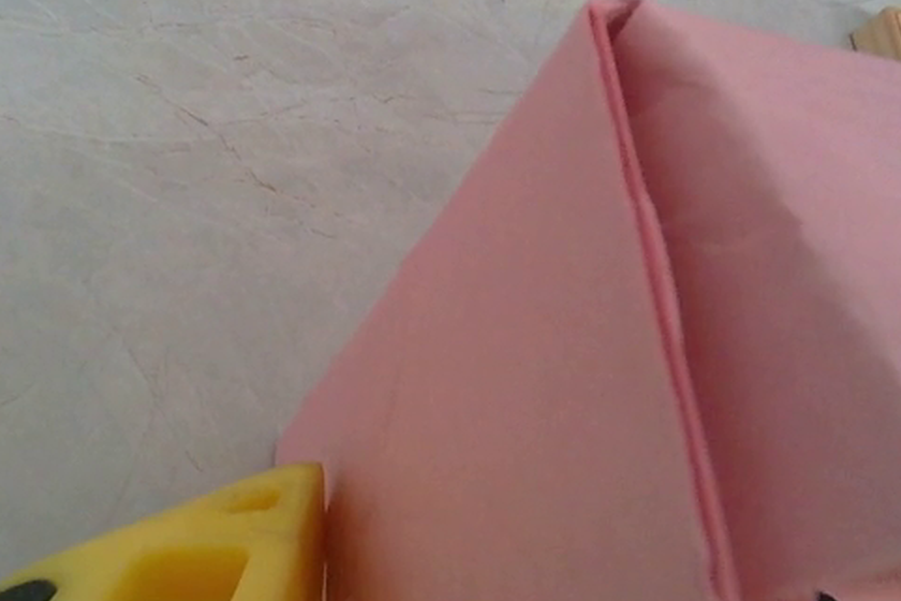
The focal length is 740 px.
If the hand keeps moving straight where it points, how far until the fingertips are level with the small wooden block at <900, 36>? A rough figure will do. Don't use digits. Sixteen centimetres.
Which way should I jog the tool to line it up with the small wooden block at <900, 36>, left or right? Right.
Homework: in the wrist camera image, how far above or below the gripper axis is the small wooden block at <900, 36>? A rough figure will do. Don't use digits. Up: three centimetres.
